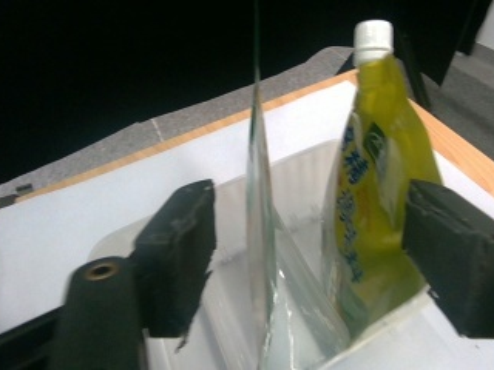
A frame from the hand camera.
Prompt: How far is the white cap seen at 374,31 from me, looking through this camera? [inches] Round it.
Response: 7

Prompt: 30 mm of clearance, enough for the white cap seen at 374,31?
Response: Yes

